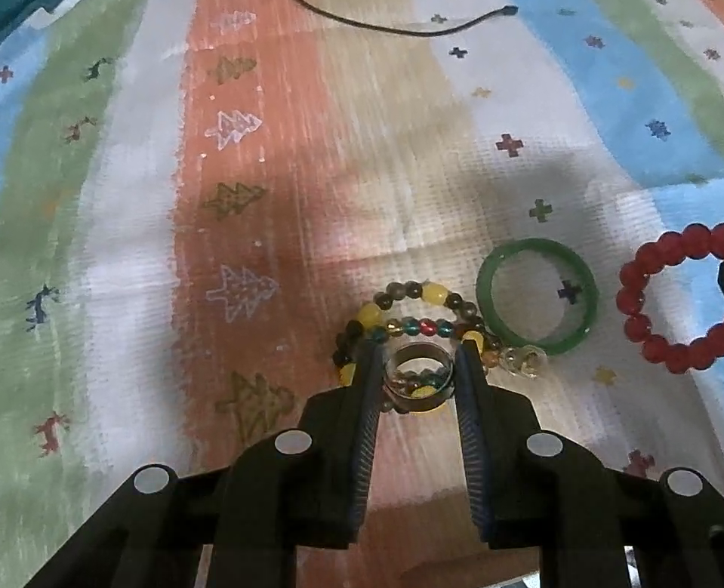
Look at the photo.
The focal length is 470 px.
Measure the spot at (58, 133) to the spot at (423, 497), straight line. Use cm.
38.6 cm
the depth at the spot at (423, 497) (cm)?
21.5 cm
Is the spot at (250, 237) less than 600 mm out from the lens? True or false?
True
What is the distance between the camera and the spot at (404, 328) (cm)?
25.5 cm
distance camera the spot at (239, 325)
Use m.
0.254 m
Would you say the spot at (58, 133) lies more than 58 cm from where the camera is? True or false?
False
